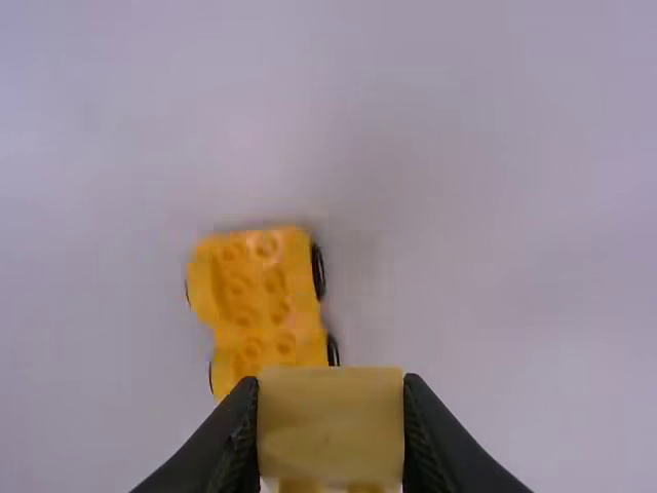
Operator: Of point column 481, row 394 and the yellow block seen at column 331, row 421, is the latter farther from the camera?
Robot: no
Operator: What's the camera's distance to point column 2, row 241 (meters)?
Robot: 0.202 m
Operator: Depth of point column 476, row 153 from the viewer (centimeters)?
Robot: 18.1 cm
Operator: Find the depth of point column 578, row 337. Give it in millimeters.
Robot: 204 mm
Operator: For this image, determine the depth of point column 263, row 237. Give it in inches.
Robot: 6.8 in
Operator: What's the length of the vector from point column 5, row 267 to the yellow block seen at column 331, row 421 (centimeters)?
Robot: 20.9 cm
